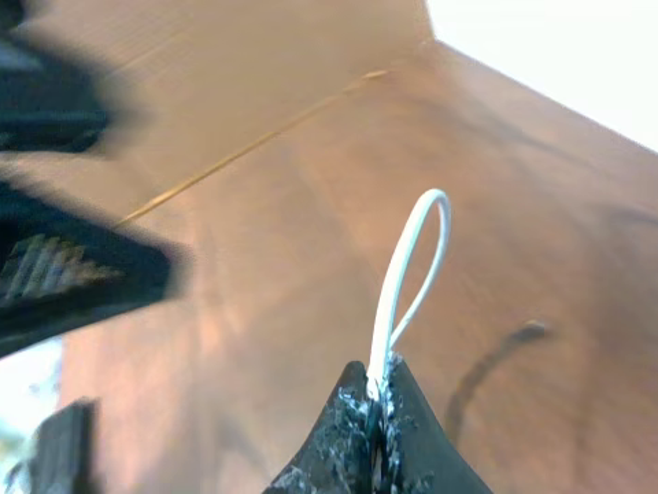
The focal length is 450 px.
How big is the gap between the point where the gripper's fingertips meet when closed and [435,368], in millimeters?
357

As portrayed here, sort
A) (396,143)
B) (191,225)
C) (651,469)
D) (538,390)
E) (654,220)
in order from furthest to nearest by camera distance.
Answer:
(191,225) → (396,143) → (654,220) → (538,390) → (651,469)

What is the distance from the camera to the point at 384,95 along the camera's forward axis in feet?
2.550

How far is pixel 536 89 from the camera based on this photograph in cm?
61.8

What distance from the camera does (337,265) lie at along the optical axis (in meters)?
0.571

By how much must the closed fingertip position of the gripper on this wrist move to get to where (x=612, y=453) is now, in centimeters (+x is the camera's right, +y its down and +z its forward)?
(20.9, 12.4, 22.7)

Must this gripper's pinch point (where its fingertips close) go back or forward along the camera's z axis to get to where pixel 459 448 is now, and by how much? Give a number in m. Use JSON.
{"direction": "forward", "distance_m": 0.279}

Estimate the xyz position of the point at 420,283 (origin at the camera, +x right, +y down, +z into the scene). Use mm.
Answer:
(104, 41, 497)

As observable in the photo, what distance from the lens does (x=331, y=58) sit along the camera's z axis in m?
0.780

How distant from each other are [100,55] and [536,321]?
690 mm

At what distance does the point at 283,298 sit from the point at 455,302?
0.223 meters

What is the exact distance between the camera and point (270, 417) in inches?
18.74

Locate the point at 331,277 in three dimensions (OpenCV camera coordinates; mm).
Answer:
(4, 39, 563)

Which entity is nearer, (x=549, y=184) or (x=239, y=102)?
(x=549, y=184)

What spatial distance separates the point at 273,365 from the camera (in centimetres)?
51.7

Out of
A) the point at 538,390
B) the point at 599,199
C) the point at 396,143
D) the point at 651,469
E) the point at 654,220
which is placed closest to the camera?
the point at 651,469

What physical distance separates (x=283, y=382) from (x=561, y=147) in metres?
0.437

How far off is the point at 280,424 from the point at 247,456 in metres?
0.044

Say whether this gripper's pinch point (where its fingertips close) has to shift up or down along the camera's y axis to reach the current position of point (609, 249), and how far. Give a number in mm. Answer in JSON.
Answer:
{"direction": "up", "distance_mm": 32}

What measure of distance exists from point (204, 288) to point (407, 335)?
0.324 m

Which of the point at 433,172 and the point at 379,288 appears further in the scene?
the point at 433,172

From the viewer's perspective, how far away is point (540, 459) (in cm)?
34.2

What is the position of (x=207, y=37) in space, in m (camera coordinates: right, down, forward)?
(-0.186, -0.324, 0.701)

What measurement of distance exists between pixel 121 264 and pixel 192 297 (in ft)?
1.767

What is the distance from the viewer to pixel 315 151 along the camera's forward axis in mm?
757

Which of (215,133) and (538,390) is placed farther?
(215,133)

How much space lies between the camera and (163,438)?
0.521m
